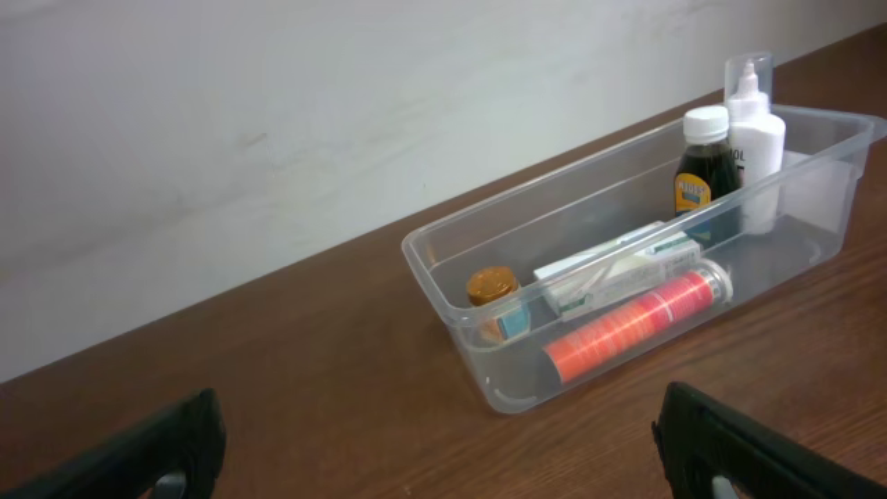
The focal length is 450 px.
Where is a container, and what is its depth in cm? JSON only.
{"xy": [599, 198], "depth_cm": 39.3}
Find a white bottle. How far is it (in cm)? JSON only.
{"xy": [756, 126], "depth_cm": 34.1}
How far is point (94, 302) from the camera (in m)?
0.579
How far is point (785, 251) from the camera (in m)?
0.315
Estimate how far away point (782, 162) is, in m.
0.354
